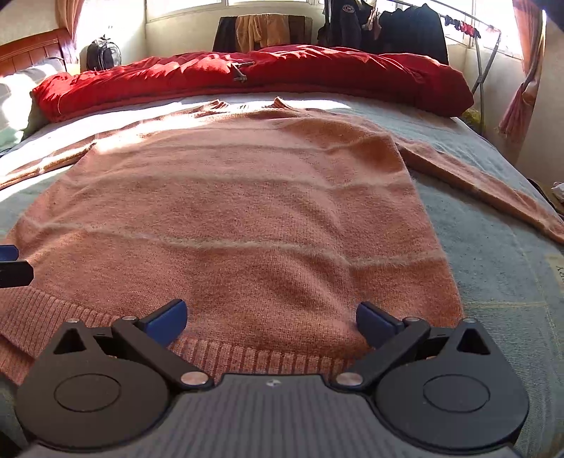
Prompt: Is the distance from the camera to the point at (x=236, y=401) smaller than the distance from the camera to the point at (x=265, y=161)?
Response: Yes.

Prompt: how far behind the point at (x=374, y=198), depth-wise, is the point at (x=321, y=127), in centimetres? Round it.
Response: 11

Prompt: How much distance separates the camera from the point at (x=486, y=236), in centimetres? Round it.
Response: 21

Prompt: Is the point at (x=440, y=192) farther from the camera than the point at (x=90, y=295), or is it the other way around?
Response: point at (x=440, y=192)

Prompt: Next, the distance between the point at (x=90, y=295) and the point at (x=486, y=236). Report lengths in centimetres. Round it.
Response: 37

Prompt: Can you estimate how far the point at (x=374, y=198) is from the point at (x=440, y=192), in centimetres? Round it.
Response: 11

